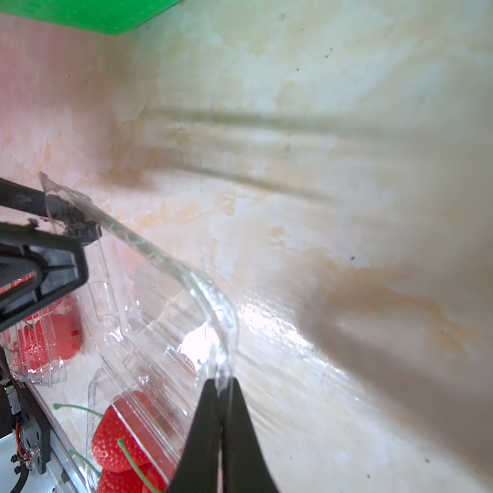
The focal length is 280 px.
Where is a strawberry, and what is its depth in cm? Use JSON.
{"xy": [107, 454], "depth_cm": 16.1}
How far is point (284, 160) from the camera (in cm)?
11.0
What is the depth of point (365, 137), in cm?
9.1
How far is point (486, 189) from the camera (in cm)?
7.5
